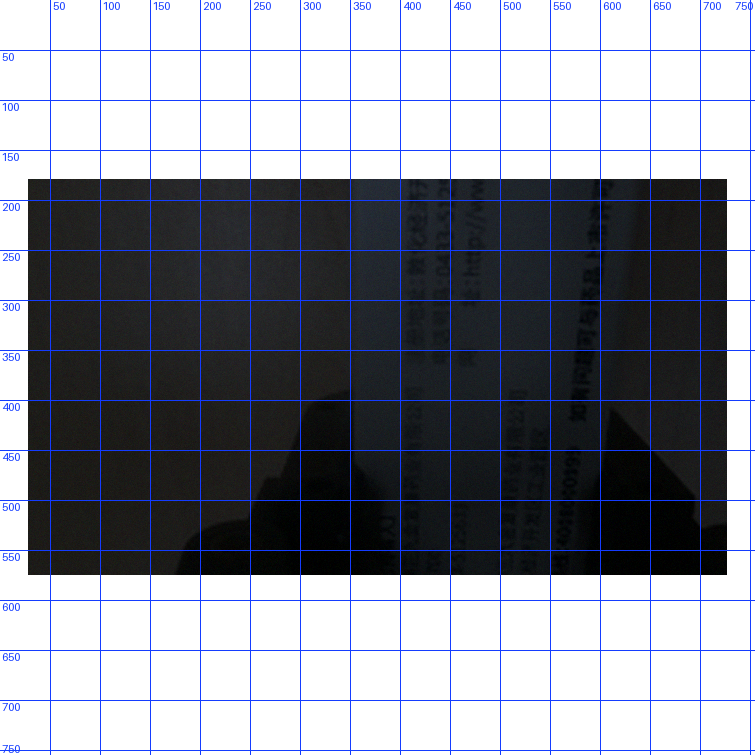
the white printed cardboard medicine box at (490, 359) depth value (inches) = 3
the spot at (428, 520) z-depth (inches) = 3
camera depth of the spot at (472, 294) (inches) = 3
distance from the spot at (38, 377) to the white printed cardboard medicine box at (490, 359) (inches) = 6
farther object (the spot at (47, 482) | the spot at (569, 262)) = spot at (47, 482)
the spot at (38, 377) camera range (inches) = 7
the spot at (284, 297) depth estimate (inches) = 6
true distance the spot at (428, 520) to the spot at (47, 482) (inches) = 6
